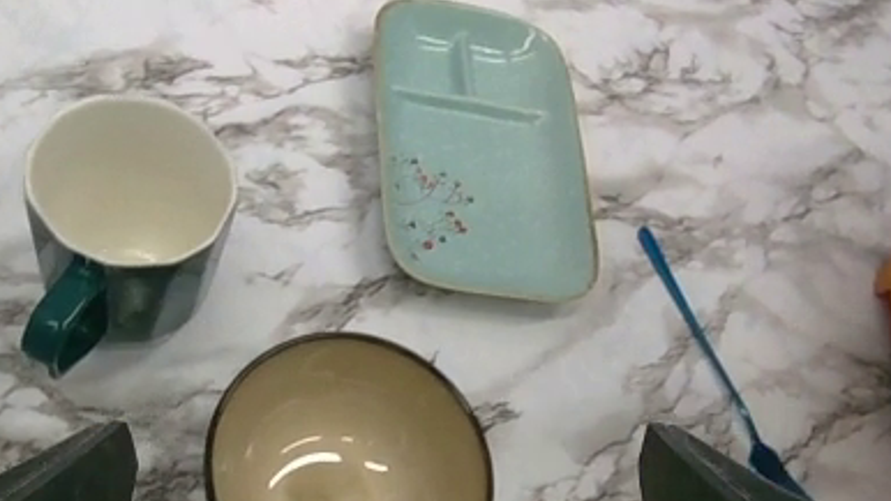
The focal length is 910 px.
[request] Is a right pan the correct fix for the dark green mug being off-centre?
A) no
B) yes
[reply] A) no
[request] Sliding the camera sideways to centre the dark green mug, which way should it move, right or left?
A) right
B) left
[reply] B) left
